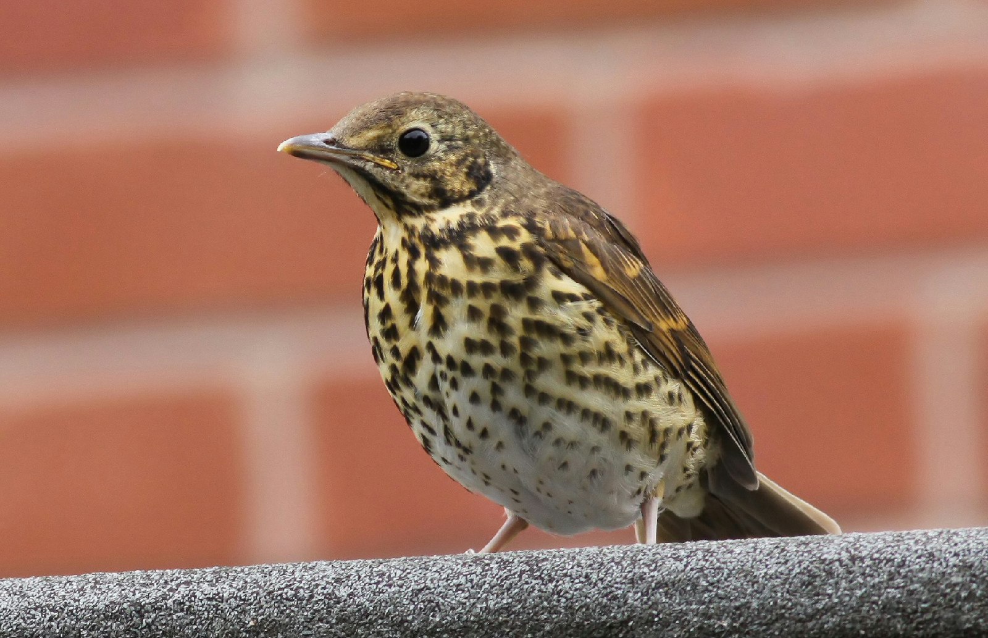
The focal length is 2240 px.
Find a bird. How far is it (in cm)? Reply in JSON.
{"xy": [538, 341], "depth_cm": 54.6}
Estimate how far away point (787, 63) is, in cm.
67.0
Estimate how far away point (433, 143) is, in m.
0.573
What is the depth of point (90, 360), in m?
0.671
